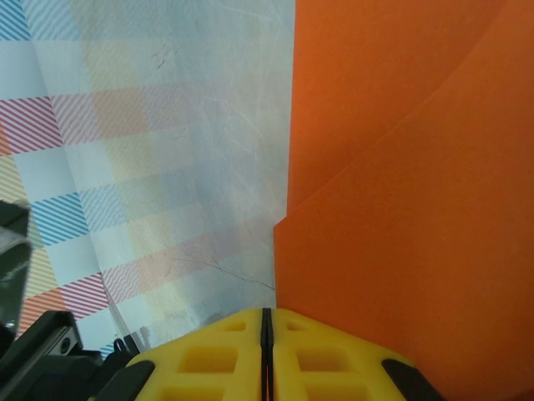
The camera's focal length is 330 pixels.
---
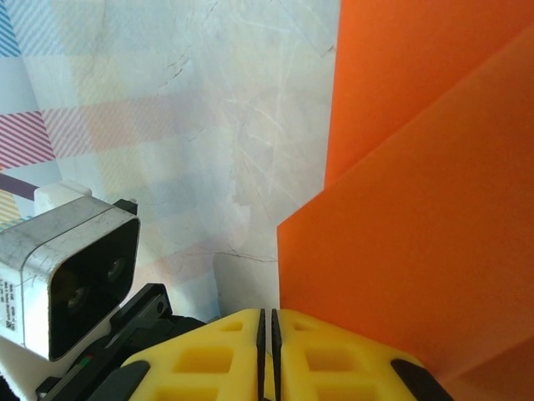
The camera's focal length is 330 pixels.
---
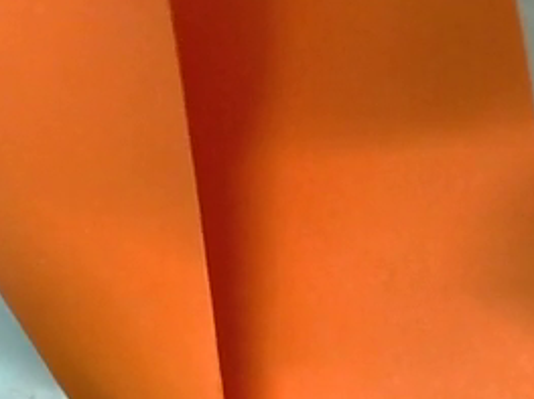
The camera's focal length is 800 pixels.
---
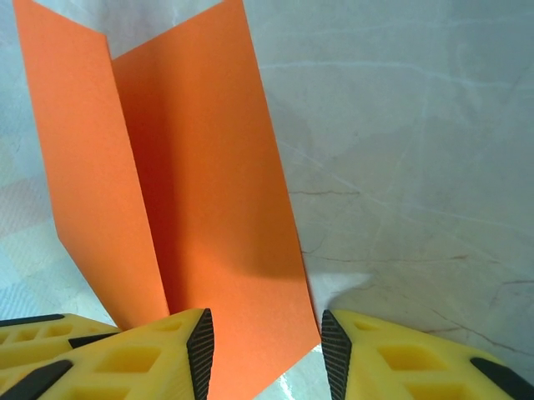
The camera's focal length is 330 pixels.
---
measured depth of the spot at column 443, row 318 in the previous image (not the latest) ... 11.4 centimetres
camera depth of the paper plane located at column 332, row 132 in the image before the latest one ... 10.9 centimetres
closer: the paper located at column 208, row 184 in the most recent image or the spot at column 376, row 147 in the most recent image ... the spot at column 376, row 147 in the most recent image
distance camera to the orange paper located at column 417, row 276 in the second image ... 5.7 centimetres
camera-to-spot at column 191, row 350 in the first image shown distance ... 6.8 centimetres
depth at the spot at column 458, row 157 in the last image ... 5.7 centimetres
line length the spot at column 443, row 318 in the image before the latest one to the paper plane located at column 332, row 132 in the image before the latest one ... 3.1 centimetres
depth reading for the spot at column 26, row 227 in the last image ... 22.2 centimetres
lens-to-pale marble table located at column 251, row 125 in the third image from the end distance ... 10.8 centimetres
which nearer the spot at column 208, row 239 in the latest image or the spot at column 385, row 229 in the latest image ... the spot at column 385, row 229 in the latest image
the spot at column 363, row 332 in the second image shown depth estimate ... 6.9 centimetres
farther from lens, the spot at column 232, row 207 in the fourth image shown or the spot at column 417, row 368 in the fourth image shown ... the spot at column 232, row 207 in the fourth image shown
